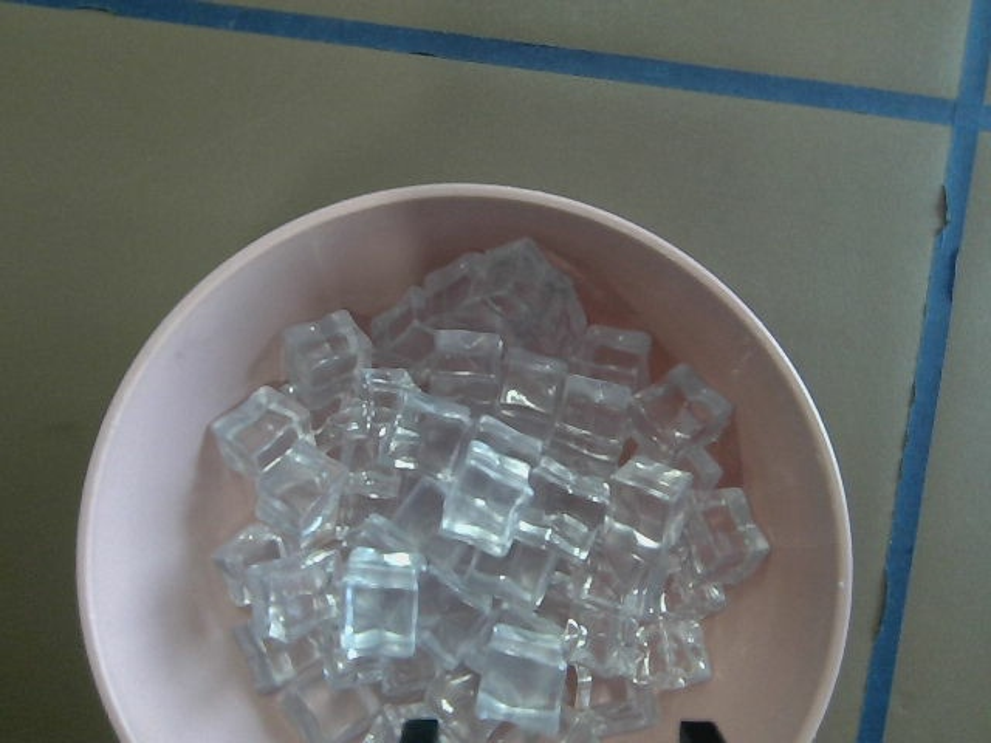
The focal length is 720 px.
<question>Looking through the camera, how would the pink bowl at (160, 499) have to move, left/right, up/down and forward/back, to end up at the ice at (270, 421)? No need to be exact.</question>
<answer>3 centimeters right, then 2 centimeters up, then 2 centimeters forward</answer>
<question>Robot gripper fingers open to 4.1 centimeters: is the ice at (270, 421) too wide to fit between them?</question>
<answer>no</answer>
